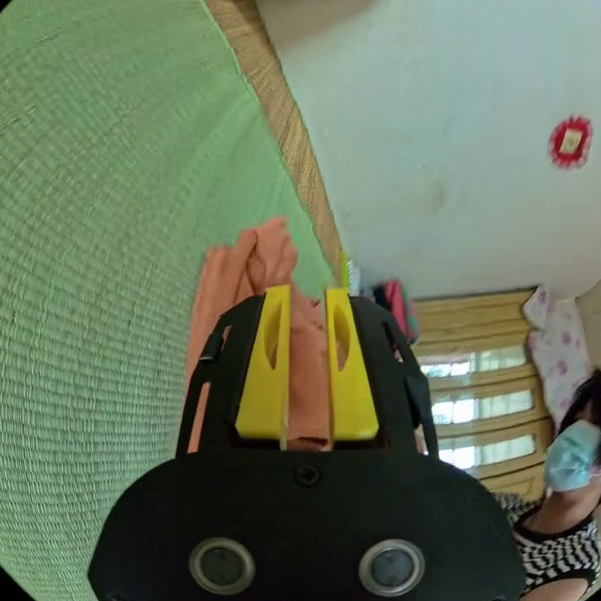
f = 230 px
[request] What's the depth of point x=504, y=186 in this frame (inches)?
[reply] 29.4 in
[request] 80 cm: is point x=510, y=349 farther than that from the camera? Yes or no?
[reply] Yes
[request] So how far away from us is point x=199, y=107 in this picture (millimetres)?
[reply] 227 mm
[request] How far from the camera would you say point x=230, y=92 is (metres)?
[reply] 0.285 m
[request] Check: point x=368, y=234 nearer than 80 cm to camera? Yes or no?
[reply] No
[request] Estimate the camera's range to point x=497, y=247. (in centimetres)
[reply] 115.9 cm
